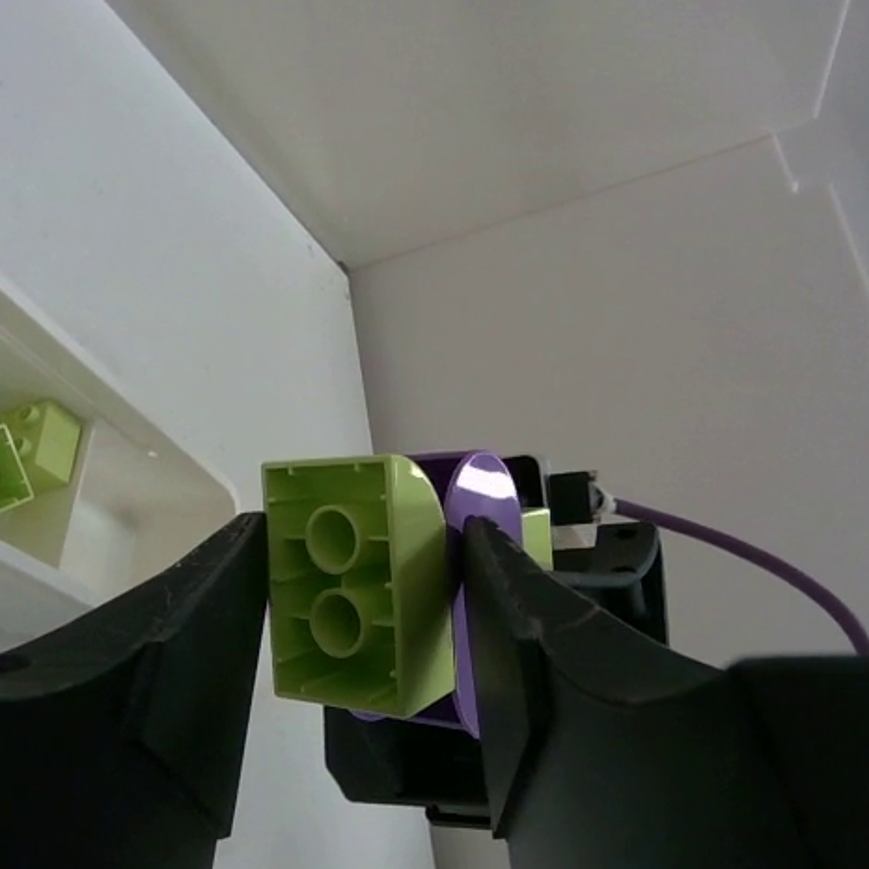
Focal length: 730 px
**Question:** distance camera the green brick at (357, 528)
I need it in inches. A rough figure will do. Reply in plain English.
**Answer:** The camera is 5 inches from the green brick at (357, 528).

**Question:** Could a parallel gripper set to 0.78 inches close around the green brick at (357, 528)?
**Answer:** No.

